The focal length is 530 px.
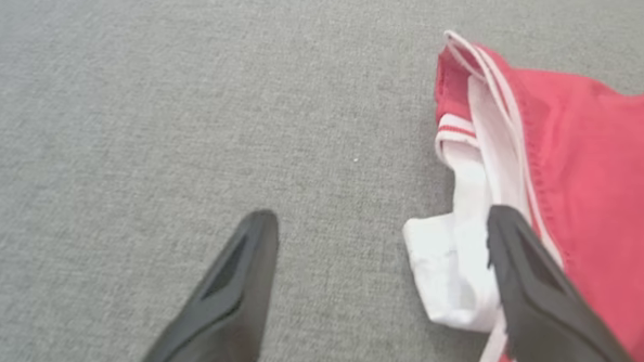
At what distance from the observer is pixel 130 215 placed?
0.632 ft

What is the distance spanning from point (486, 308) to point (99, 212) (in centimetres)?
13.4

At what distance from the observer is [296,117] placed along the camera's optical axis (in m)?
0.230

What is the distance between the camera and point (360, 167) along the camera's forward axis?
0.210 m

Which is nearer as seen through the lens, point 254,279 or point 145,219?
point 254,279

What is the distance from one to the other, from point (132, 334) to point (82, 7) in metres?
0.209

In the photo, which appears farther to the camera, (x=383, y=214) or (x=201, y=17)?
(x=201, y=17)

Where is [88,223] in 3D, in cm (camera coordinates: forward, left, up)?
(19.0, 7.9, -1.5)

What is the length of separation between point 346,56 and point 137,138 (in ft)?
0.350

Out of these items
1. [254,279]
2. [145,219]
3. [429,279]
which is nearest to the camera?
[254,279]

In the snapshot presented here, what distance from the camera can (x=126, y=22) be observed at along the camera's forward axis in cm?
28.6

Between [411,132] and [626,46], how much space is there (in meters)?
0.166

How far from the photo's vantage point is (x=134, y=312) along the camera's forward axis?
168 millimetres

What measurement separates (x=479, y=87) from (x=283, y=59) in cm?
10.7

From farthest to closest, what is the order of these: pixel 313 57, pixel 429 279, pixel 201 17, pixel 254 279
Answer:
pixel 201 17 > pixel 313 57 > pixel 429 279 > pixel 254 279

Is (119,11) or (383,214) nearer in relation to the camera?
(383,214)

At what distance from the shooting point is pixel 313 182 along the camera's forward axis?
0.205m

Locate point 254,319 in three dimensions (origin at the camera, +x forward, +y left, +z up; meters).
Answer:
(0.085, 0.011, -0.022)

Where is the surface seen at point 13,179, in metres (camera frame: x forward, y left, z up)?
(0.204, 0.112, 0.001)

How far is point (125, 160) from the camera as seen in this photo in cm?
21.1

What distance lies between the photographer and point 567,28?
304mm

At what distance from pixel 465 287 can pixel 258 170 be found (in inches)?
3.66

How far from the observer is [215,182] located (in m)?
0.204
